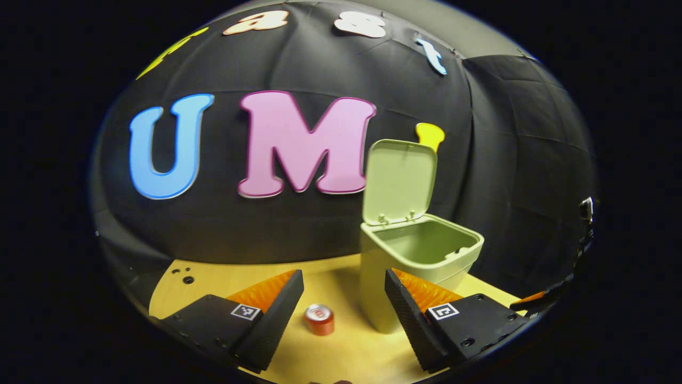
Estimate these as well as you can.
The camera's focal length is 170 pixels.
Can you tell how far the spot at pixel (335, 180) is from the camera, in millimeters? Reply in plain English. The estimated depth of the spot at pixel (335, 180) from the camera is 479 millimeters.
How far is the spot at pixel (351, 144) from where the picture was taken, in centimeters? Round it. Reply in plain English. The spot at pixel (351, 144) lies at roughly 46 centimeters from the camera.
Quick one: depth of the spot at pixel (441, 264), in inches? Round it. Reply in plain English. Measured from the camera, the spot at pixel (441, 264) is 7 inches away.
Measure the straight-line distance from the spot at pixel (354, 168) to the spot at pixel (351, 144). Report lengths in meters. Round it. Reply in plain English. The spot at pixel (354, 168) and the spot at pixel (351, 144) sit about 0.08 meters from each other.
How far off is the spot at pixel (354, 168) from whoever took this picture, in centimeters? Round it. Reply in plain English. Seen from the camera, the spot at pixel (354, 168) lies at a depth of 48 centimeters.
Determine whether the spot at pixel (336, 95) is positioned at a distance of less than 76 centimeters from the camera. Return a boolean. True
